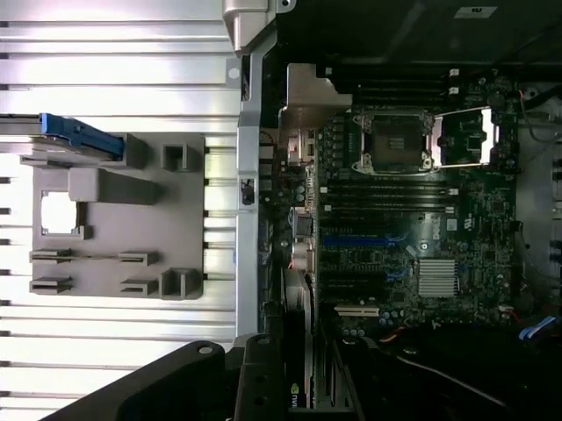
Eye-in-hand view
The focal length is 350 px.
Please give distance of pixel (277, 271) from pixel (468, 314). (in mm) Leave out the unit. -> 234
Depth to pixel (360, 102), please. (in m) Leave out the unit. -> 0.407
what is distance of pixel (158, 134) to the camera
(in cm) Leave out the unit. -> 43.4
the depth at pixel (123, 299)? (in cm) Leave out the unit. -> 44.4
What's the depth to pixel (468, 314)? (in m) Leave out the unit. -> 0.409
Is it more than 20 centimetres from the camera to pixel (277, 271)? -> Yes
